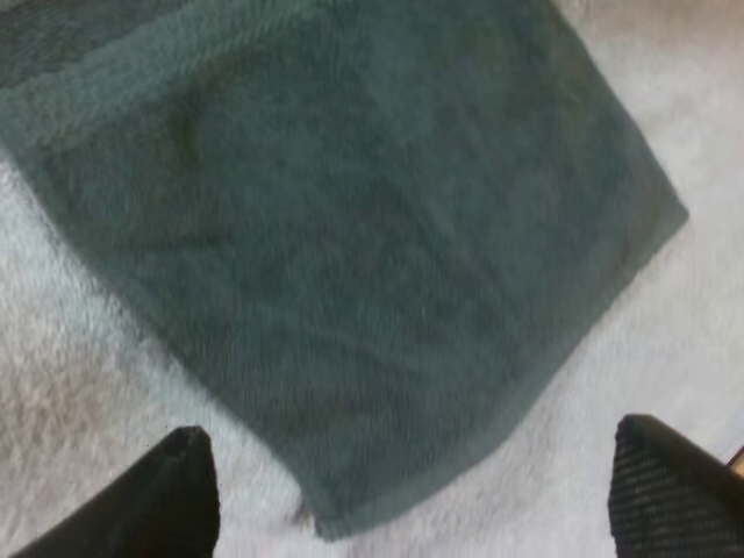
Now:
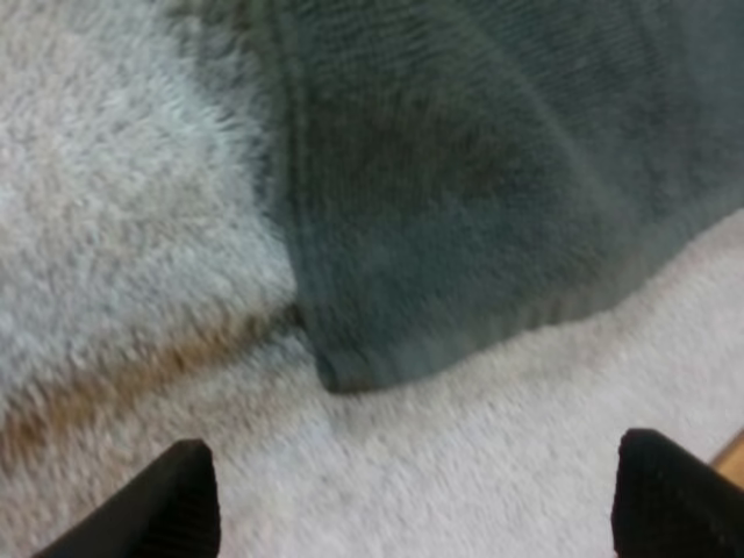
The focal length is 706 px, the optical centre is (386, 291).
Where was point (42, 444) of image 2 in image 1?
out of view
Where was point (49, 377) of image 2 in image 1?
out of view
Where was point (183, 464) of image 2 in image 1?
on the gripper
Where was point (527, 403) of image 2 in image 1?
[484, 519]
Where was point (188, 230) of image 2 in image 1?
[241, 486]
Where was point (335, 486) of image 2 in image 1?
out of view
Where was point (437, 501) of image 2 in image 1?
out of view
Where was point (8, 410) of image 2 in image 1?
out of view
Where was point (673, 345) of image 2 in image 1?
[605, 447]
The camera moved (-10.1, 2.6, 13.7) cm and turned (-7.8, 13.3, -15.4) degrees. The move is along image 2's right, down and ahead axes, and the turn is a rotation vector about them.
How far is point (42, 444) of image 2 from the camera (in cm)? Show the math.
Match in image 1: out of view, so can't triangulate
Depth by eye ≈ 12.7 cm
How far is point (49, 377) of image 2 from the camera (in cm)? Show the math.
Match in image 1: out of view, so can't triangulate
Depth by eye ≈ 12.6 cm
